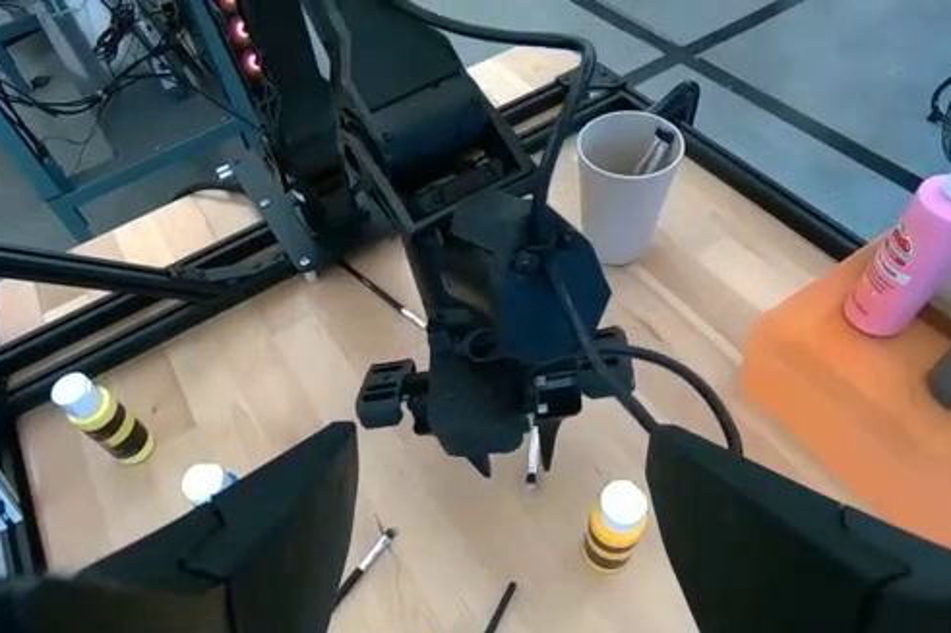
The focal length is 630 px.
Question: If every pixel's y is replaced by the image height minus y, which side of the cup does the pink bottle @ <950, 215> land on, left or right?
Answer: Right

Question: Which of the image's two halves, left or right, should you print if you want the pink bottle @ <950, 215> in the print?
Answer: Right

Question: If only the right half of the picture were blacked out, would the orange tray @ <946, 471> be mostly blacked out too?
Answer: Yes

